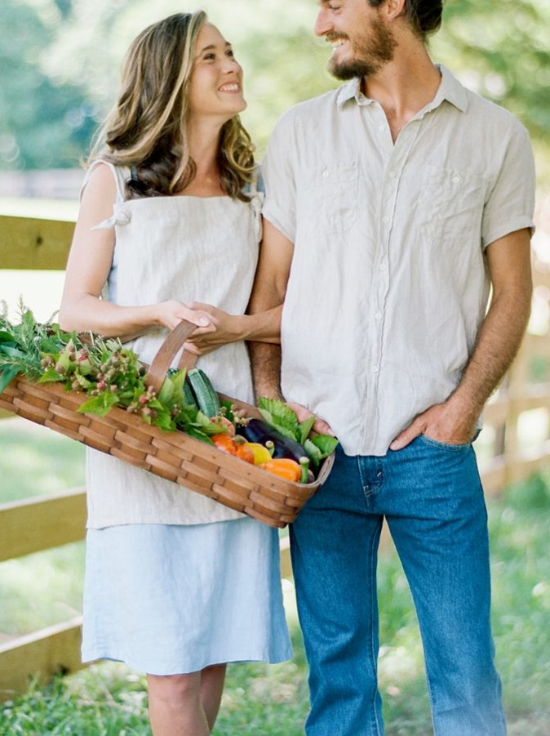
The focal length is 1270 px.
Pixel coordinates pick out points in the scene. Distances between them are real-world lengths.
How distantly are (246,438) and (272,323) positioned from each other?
364mm

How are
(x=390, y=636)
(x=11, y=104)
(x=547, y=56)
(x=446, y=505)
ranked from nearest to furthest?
(x=446, y=505), (x=390, y=636), (x=547, y=56), (x=11, y=104)

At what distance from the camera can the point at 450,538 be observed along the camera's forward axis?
9.60 feet

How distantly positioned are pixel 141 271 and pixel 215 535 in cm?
63

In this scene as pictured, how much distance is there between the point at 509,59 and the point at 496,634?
7390 mm

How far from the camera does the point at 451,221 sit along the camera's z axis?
2978 millimetres

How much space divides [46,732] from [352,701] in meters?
1.22

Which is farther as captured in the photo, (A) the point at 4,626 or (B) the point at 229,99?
(A) the point at 4,626

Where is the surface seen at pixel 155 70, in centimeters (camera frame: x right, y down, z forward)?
(-28, -69, 295)

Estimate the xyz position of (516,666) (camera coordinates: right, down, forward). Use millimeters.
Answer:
(909, 1120, 4824)

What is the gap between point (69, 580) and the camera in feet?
19.0

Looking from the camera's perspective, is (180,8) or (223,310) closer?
(223,310)

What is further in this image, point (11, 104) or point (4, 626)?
point (11, 104)

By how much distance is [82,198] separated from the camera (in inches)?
116

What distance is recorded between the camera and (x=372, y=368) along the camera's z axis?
9.66ft

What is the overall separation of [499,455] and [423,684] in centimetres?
349

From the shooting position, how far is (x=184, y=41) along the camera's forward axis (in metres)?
2.94

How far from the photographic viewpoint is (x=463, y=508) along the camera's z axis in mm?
2933

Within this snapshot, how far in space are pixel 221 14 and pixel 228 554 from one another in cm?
971

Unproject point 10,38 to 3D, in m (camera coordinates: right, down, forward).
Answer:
(-7.52, -9.34, 35.78)

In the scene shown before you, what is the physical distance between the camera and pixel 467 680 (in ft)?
9.52

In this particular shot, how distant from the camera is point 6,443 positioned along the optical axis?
921 cm

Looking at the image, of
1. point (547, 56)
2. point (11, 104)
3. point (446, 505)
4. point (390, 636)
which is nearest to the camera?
point (446, 505)
